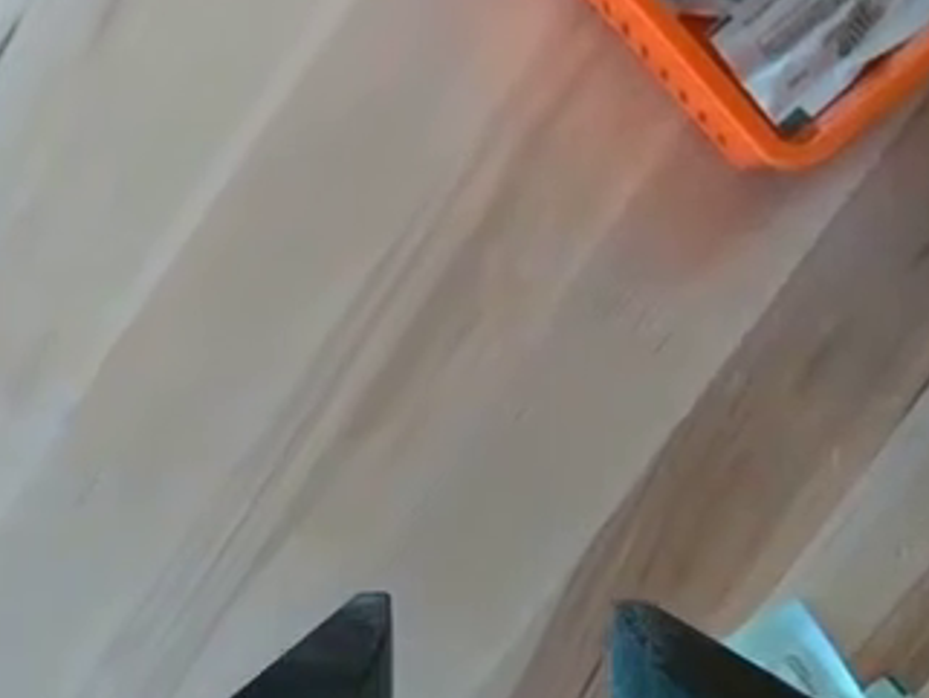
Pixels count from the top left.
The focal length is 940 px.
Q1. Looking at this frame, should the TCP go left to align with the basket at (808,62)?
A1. No

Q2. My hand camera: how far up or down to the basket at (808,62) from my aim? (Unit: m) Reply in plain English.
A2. In the gripper's frame, the basket at (808,62) sits relative to its pointing line, up or down, at 0.076 metres up.

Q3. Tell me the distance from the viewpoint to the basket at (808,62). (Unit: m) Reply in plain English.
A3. The basket at (808,62) is at a depth of 0.234 metres.

